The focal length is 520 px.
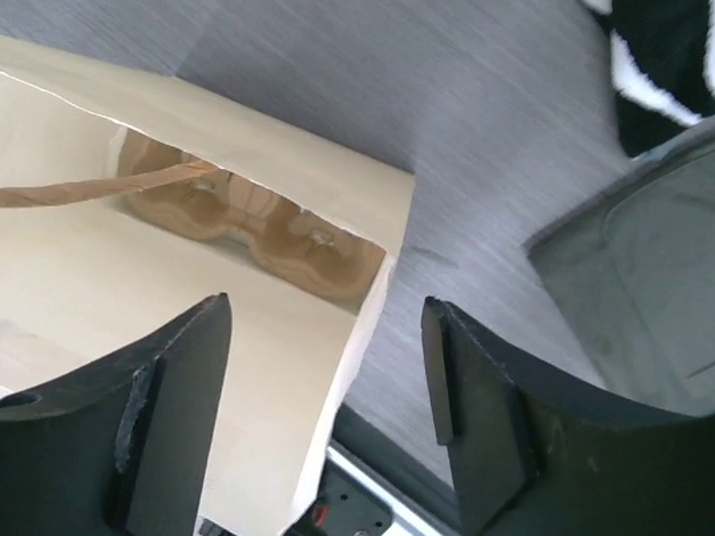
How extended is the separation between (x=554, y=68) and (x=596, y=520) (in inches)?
14.79

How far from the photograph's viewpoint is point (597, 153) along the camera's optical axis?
38.6 cm

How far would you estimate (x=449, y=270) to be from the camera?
16.60 inches

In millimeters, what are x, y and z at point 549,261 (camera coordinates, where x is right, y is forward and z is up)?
(139, 383, 5)

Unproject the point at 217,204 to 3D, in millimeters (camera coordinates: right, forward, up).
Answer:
(-108, 395, 49)

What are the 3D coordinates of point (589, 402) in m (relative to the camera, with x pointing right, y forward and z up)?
(0.034, 0.077, -0.019)

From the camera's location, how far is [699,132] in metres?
0.371

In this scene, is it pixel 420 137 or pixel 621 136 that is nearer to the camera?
pixel 621 136

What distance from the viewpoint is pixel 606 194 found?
393 mm

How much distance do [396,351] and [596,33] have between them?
284 mm

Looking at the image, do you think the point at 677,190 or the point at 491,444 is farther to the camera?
the point at 677,190

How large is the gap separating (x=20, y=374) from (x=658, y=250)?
384 millimetres

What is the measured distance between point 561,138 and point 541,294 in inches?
4.75

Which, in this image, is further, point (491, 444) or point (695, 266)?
point (695, 266)

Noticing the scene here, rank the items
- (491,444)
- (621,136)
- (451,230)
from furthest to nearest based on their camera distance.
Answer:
1. (451,230)
2. (621,136)
3. (491,444)

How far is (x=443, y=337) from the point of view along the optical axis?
0.134 meters

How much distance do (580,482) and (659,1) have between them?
0.317 meters

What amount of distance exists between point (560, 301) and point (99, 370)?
1.153ft

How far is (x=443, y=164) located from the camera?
40.1 cm

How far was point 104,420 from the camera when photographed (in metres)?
0.070

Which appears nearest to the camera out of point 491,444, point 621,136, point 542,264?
point 491,444

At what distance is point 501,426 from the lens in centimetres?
8.8

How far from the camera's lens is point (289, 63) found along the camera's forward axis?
0.396m
